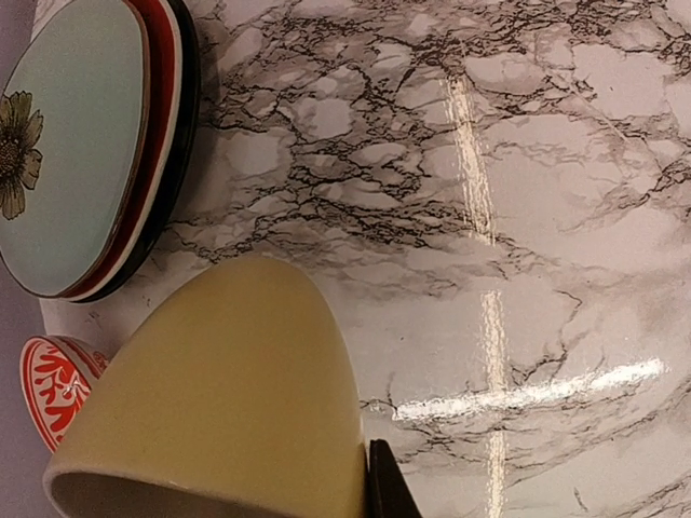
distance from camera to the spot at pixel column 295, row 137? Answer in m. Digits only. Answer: 0.175
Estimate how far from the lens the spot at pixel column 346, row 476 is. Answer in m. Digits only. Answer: 0.064
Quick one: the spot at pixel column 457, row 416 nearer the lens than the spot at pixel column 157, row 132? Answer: No.
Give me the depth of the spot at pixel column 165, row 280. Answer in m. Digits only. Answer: 0.204
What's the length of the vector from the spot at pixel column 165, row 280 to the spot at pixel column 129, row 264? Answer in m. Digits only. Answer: 0.036
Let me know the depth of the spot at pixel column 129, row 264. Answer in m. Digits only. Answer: 0.170
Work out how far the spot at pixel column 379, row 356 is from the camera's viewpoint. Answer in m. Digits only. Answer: 0.180
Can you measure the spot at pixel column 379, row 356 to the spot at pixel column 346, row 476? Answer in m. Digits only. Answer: 0.117
